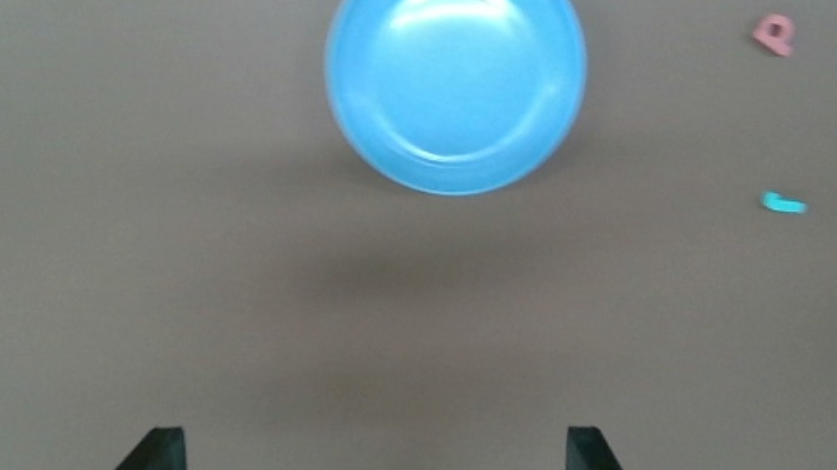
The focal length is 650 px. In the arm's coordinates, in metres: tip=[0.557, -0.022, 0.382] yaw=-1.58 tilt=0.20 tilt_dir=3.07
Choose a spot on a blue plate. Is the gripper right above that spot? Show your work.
Blue plate: pixel (456, 69)
Spot straight below the gripper: (411, 140)
Gap right in the image ≈ 0.036 m
Gap up in the image ≈ 0.056 m
Image right, in the arm's axes = (cos(yaw), sin(yaw)) = (cos(-1.58), sin(-1.58)) = (-0.009, -1.000)
Image up, in the arm's axes = (-sin(yaw), cos(yaw)) = (1.000, -0.009)
Move = gap right × image right + gap up × image up = 0.036 × (-0.009, -1.000) + 0.056 × (1.000, -0.009) = (0.056, -0.037) m
New position = tip + move = (0.557, -0.022) + (0.056, -0.037) = (0.613, -0.059) m
Length of the move = √(0.056² + (-0.037)²) = 0.067 m
Lined up (within 0.02 m)? 0.067 ≥ 0.02, so no
